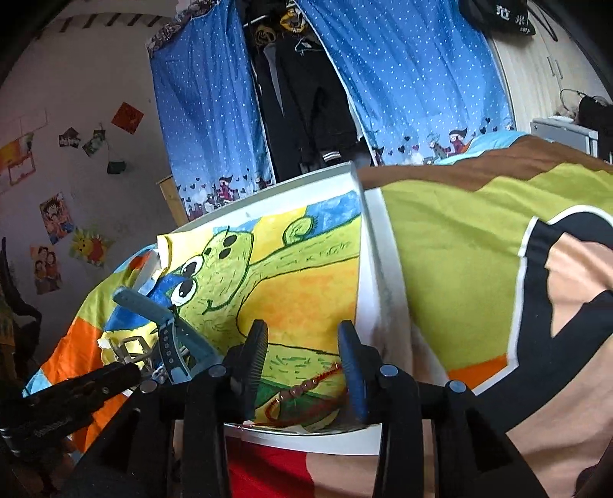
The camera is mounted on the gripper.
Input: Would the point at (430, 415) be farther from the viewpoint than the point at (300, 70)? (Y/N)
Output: N
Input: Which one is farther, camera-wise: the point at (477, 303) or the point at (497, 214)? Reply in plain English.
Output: Farther: the point at (497, 214)
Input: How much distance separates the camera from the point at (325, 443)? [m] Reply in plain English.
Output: Estimated at 0.128 m.
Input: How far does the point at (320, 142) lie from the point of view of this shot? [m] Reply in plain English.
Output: Looks like 0.906 m.
